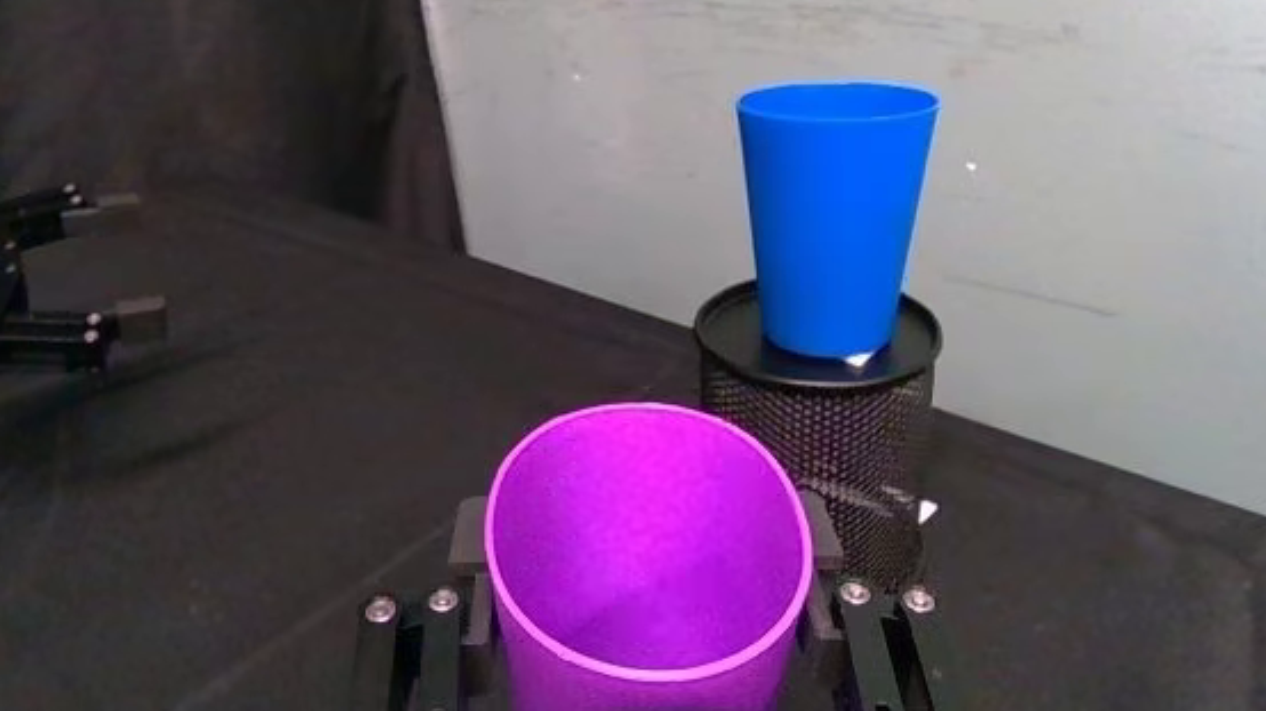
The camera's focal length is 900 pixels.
I'm curious how wide the blue cup located at (832,149) is. I need it in mm. Roughly is fine. Reply in plain English.
Answer:
Edge to edge, the blue cup located at (832,149) spans 50 millimeters.
the depth at the blue cup located at (832,149)? I need it in mm. Roughly is fine. Reply in plain English.
Answer:
The blue cup located at (832,149) lies at roughly 267 millimeters from the camera.
Could you tell me how long the blue cup located at (832,149) is in the real world? I need it in mm. Roughly is fine. Reply in plain English.
Answer:
The estimated length of the blue cup located at (832,149) is 97 millimeters.
Estimate depth: the purple cup located at (650,549). I need it in mm. Roughly is fine. Reply in plain English.
Answer:
The purple cup located at (650,549) lies at roughly 170 millimeters from the camera.
How long would a straight line from the purple cup located at (650,549) to the blue cup located at (832,149) be? I need it in mm. Roughly is fine. Reply in plain English.
Answer:
In the real scene, the purple cup located at (650,549) and the blue cup located at (832,149) are separated by 144 millimeters, point to point.
